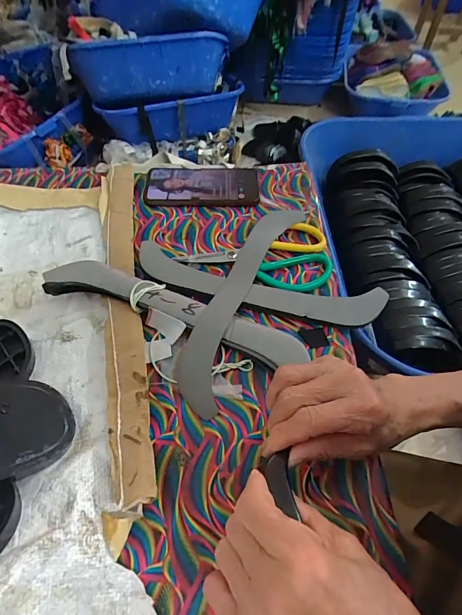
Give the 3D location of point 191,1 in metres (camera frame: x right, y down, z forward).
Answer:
(-0.165, -1.281, 1.539)

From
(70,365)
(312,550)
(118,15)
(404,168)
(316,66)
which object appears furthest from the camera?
(316,66)

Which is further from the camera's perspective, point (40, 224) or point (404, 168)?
point (404, 168)

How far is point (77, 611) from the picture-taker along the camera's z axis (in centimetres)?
26.4

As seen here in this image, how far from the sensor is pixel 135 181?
560mm

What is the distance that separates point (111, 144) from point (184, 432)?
145.4 cm

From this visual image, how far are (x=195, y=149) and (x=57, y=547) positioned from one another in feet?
5.173

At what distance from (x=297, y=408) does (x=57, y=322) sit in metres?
0.287

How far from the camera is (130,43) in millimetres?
1367

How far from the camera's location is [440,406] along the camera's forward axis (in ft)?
1.020

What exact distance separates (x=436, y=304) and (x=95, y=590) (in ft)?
1.901

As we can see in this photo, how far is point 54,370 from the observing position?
1.242ft

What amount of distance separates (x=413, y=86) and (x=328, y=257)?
7.857 feet

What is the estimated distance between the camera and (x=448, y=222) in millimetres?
706

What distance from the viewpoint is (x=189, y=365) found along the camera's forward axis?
377 millimetres

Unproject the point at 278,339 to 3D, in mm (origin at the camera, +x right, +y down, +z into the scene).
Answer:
(51, 34, 393)

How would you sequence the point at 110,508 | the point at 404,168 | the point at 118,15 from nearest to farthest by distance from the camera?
the point at 110,508
the point at 404,168
the point at 118,15

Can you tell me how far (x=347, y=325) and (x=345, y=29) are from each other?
2497mm

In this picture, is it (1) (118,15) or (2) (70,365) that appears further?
(1) (118,15)

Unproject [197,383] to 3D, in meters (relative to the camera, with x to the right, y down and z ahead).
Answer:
(-0.034, 0.076, 0.368)

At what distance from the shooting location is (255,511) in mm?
212

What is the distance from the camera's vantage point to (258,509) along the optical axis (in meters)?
0.211

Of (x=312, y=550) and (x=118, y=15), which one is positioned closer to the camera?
(x=312, y=550)
